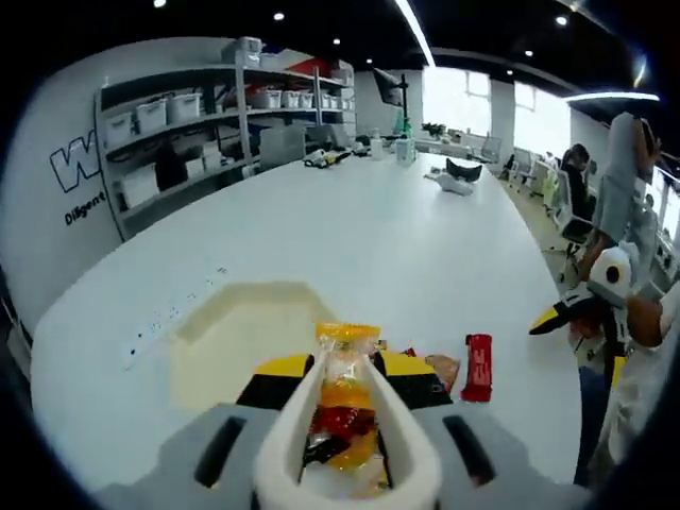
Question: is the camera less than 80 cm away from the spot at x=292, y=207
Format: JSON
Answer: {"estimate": true}

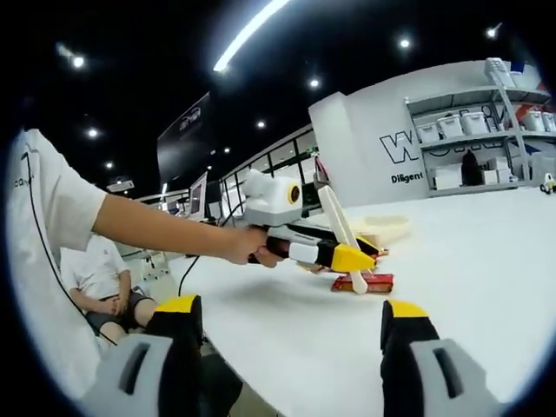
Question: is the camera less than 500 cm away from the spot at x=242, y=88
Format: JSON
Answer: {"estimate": true}

